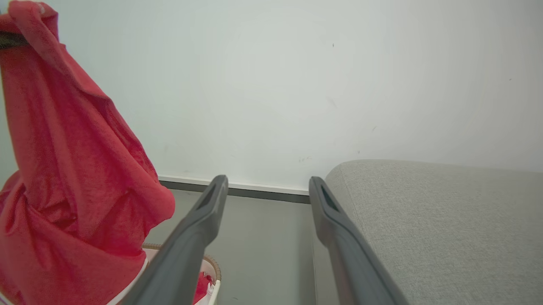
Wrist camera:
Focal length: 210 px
- Which object has the greater depth, the surface at (283, 179) or the basket? (Use "null" if it's out of view.)
- The surface at (283, 179)
